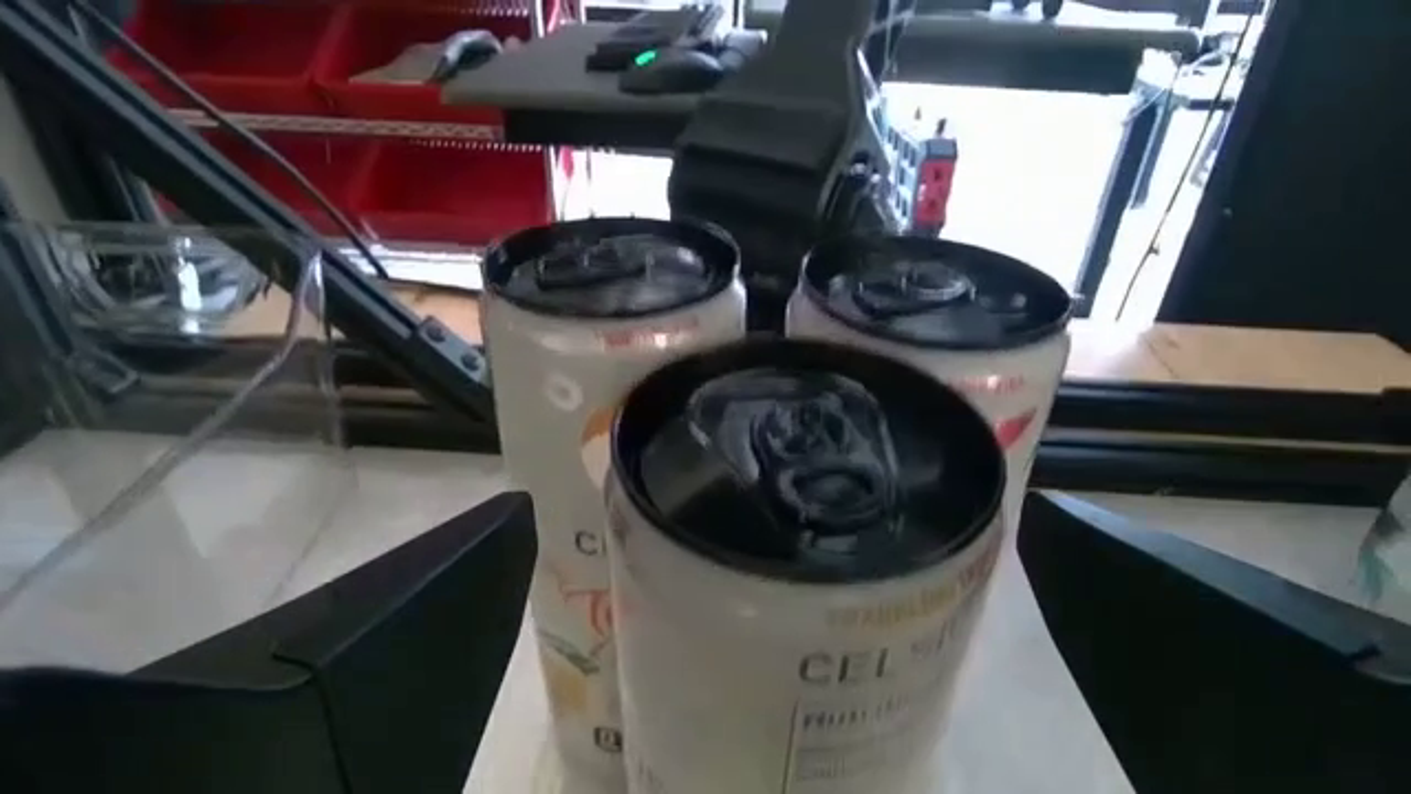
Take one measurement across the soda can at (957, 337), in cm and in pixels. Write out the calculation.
Physical size: about 5.8 cm
Edges: (841, 238), (1047, 415)
Size in pixels = sqrt((1047 - 841)^2 + (415 - 238)^2) = 272 px
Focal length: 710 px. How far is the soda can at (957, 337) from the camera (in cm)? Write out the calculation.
Depth = focal length * physical size / size in pixels = 710 * 5.8 / 272 = 15.1 cm
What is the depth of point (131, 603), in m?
0.197
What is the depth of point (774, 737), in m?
0.097
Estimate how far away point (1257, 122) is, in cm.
49.1
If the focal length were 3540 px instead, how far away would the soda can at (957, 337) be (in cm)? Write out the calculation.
Depth = focal length * physical size / size in pixels = 3540 * 5.8 / 272 = 75.5 cm
